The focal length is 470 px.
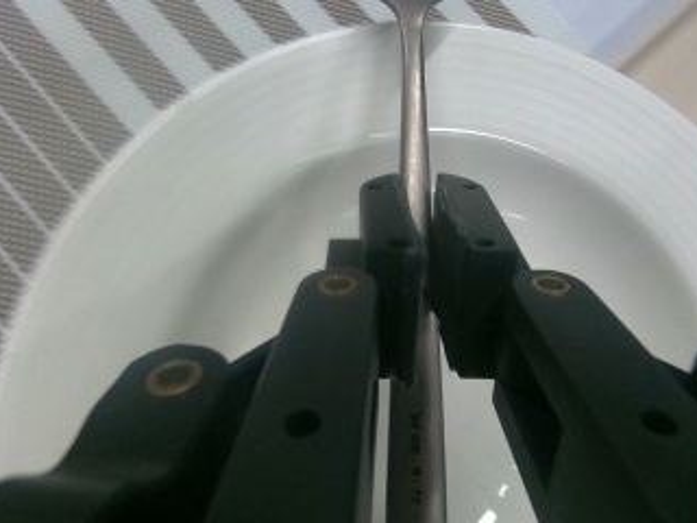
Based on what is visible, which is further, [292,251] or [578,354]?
[292,251]

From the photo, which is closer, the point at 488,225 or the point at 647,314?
the point at 488,225

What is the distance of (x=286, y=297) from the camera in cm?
14.0

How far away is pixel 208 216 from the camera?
126 mm

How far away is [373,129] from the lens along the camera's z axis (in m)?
0.132

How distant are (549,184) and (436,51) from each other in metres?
0.051

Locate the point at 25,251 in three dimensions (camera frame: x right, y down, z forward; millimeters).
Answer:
(-92, -3, 141)

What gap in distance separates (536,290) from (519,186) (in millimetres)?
75

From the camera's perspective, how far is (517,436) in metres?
0.075

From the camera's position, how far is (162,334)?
0.124 meters

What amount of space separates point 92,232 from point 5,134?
60mm

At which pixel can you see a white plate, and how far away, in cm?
[194, 208], 12.5 cm

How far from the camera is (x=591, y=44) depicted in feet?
0.571

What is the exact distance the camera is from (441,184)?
0.332 feet

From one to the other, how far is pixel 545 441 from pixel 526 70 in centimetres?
10.6

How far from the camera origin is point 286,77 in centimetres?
12.5

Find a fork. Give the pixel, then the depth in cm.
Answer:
[414, 99], 11.3 cm

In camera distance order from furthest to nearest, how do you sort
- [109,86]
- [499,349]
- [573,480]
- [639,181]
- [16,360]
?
[109,86]
[639,181]
[16,360]
[499,349]
[573,480]

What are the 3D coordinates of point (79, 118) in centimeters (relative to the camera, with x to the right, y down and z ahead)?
(-8.3, -4.4, 15.1)
